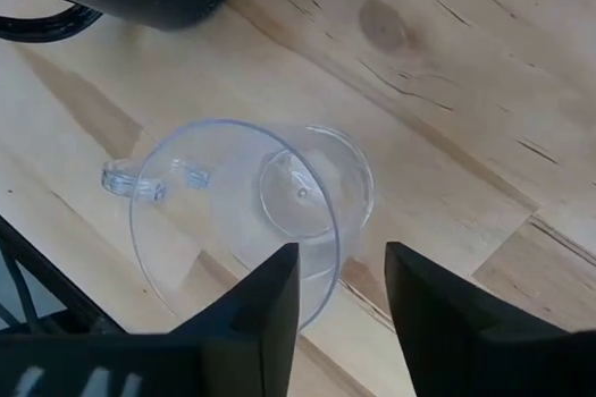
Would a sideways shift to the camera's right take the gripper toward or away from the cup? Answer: Away from
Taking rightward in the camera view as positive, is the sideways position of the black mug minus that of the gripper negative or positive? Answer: Negative
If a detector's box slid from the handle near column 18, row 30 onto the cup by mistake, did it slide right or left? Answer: Right
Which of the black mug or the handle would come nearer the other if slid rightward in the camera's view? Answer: The handle
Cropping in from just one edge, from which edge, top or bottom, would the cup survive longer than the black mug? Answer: Top
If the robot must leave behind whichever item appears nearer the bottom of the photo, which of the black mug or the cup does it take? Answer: The black mug
